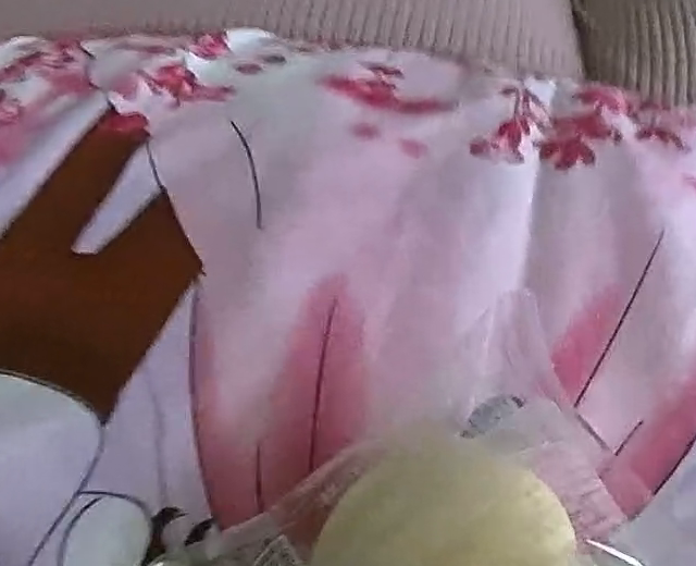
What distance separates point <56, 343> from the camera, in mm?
Close to 177mm.
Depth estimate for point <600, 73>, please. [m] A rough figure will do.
Maybe 0.33m.
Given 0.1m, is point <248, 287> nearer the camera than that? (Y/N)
N
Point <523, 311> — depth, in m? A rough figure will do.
I'd say 0.19m.
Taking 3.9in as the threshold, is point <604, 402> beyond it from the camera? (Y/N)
Y
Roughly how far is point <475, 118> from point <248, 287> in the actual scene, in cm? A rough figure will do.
Best guess: 11cm.
